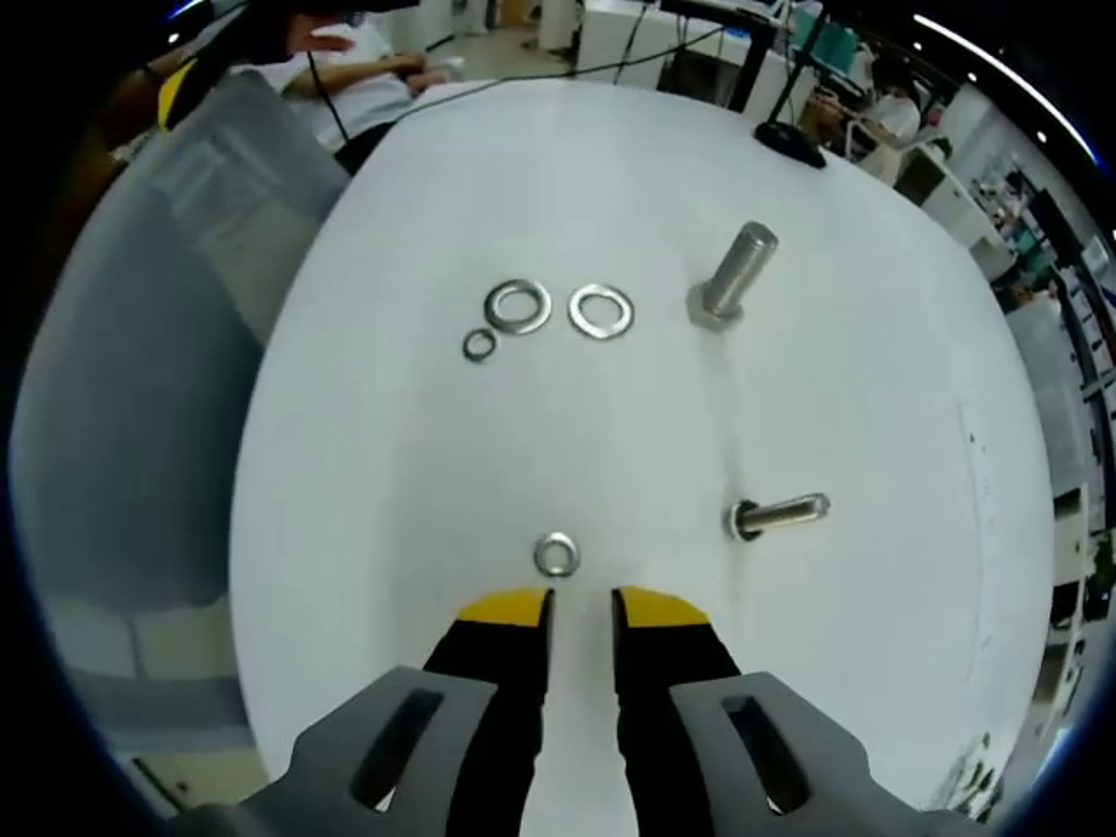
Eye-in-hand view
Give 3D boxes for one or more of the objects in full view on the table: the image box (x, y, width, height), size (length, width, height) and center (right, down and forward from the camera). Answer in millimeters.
1. silver metal bolt: [725, 493, 105, 48], [16, 14, 61], [83, 38, 127] mm

